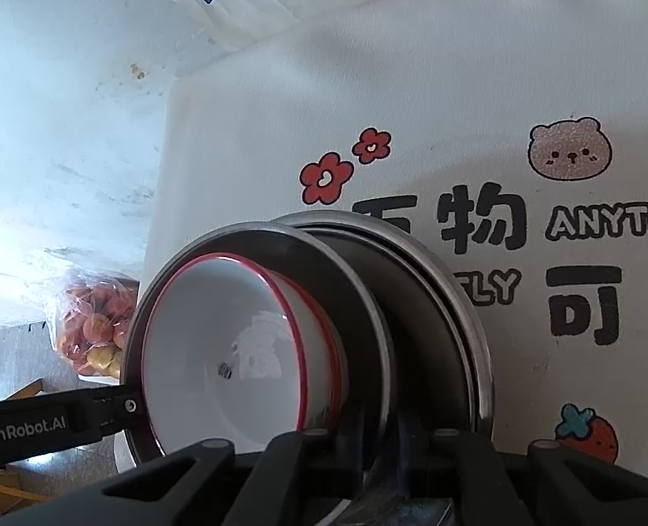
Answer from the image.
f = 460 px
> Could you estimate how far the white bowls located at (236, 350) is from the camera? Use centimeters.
16.6 cm
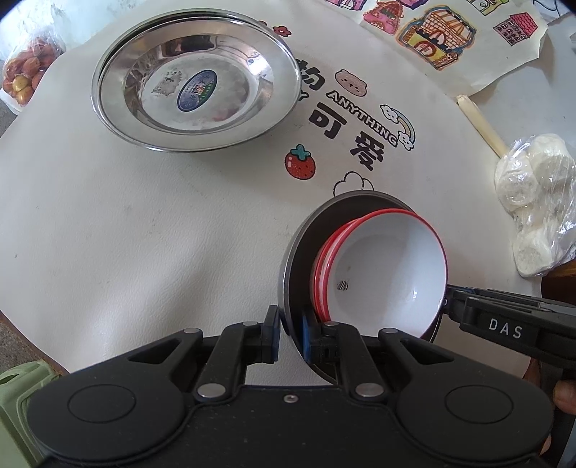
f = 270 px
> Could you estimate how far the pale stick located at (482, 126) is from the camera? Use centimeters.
29.6 cm
